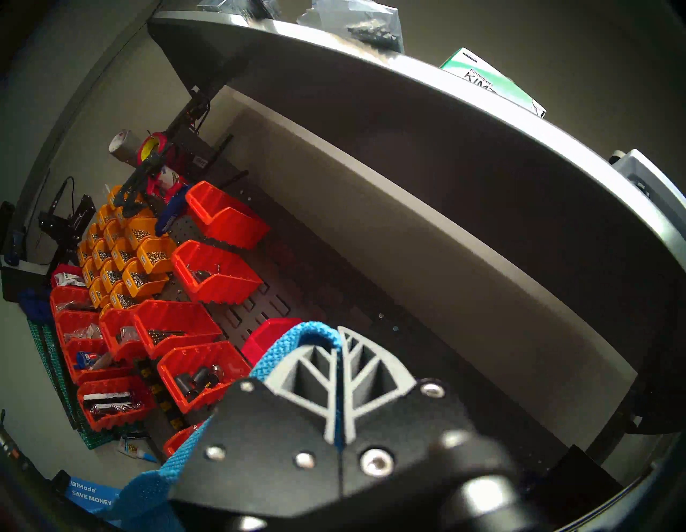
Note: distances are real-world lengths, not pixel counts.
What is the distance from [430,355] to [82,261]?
40.94 inches

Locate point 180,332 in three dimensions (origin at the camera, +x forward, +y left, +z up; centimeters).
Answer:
(57.5, 36.8, -15.9)

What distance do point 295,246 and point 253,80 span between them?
1.272 feet

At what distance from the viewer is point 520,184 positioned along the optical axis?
0.797ft

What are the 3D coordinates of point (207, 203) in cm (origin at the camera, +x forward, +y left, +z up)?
(51.4, 26.8, 12.4)

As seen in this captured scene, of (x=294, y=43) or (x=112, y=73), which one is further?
(x=112, y=73)

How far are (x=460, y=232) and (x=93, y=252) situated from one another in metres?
1.037

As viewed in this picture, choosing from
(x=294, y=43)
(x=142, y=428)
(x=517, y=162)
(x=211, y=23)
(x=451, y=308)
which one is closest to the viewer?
(x=517, y=162)

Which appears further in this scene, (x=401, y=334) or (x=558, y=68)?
(x=558, y=68)

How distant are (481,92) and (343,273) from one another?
0.388m

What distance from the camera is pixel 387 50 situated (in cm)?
23.5

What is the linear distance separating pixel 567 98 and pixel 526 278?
0.672 m

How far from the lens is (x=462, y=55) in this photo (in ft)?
0.804

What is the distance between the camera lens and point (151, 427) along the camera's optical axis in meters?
0.562

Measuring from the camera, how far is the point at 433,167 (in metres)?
0.350

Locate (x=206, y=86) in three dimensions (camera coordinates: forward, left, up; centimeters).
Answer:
(79.1, 44.8, 60.2)

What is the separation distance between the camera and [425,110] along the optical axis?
25.0 centimetres

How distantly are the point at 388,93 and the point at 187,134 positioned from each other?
768 millimetres

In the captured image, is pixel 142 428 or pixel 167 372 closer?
pixel 167 372

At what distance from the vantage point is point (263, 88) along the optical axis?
544mm

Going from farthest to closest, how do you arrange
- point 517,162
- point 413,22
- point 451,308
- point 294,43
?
point 413,22 → point 451,308 → point 294,43 → point 517,162

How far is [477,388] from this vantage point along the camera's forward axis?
41.9 cm

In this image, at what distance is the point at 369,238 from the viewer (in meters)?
0.648
